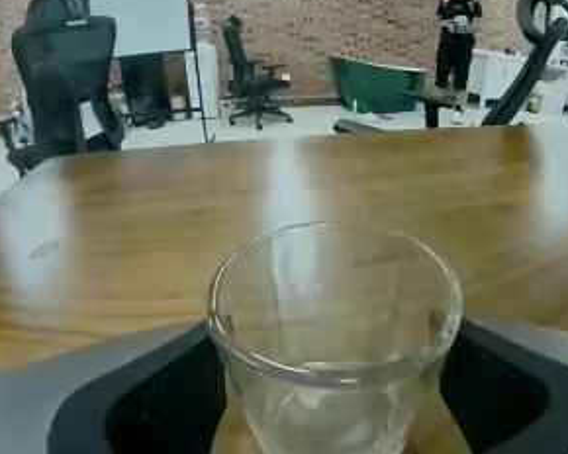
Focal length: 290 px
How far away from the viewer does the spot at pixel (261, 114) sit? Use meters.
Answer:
3.24m
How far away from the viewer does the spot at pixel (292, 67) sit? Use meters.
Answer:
3.38m
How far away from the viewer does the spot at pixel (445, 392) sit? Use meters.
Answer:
0.10m
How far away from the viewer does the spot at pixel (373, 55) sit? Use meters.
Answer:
3.35m
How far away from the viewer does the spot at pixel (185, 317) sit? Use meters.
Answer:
0.19m
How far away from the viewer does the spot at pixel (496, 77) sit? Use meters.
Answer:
3.15m
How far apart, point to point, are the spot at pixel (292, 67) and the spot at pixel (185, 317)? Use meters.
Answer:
3.80m
